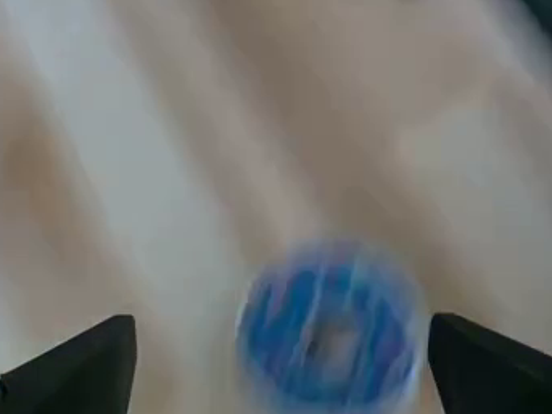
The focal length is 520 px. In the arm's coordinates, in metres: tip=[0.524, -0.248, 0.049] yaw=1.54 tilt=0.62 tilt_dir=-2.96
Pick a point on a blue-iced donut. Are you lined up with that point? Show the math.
Blue-iced donut: pixel (329, 339)
Spot straight below the gripper: (289, 344)
Gap right in the picture ≈ 0.008 m
Gap up in the picture ≈ 0.001 m
Picture right, in the arm's axes = (cos(yaw), sin(yaw)) = (cos(1.54), sin(1.54)) = (0.031, 1.000)
Picture up, in the arm's axes = (-sin(yaw), cos(yaw)) = (-1.000, 0.031)
Move = gap right × picture right + gap up × picture up = 0.008 × (0.031, 1.000) + 0.001 × (-1.000, 0.031) = (-0.001, 0.008) m
Target = tip + move = (0.524, -0.248) + (-0.001, 0.008) = (0.523, -0.240) m
Distance to move = √((-0.001)² + 0.008²) = 0.008 m
Lined up (within 0.02 m)? 0.008 < 0.02, so yes
